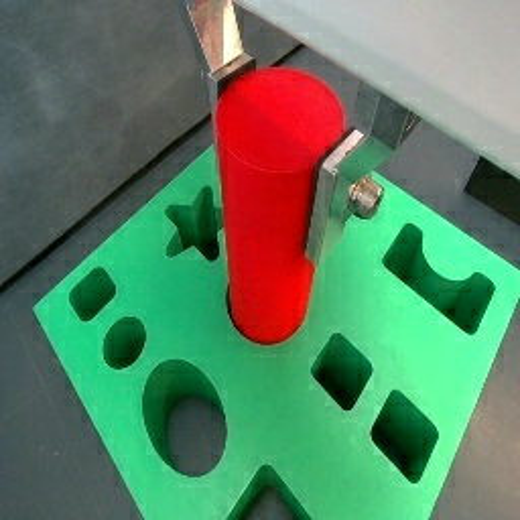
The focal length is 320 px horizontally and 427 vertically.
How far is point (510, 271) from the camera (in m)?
0.20
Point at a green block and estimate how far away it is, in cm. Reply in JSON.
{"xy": [366, 413], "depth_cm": 17.0}
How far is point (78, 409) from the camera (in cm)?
23.0
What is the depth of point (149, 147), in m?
0.34
